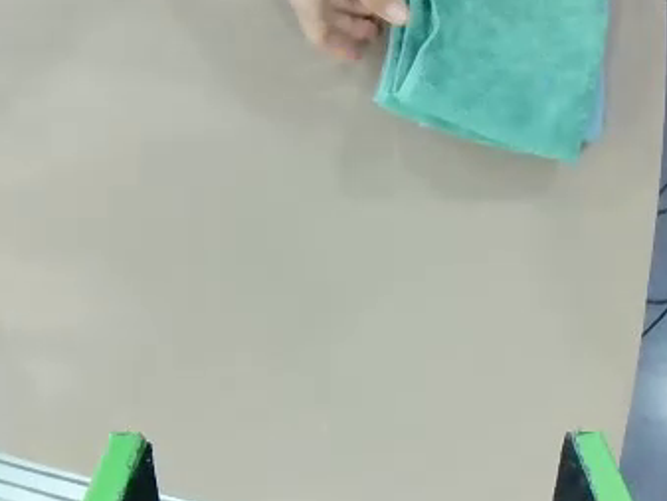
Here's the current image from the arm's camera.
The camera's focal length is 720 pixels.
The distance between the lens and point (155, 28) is 67.0 centimeters.
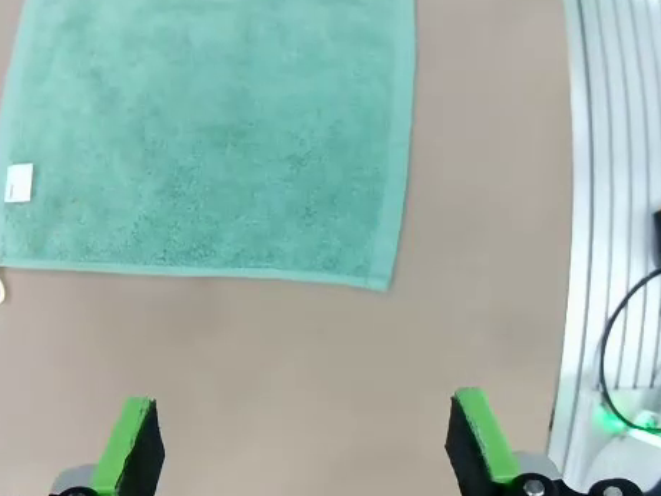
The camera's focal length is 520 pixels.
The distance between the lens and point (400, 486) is 39.1 centimeters.
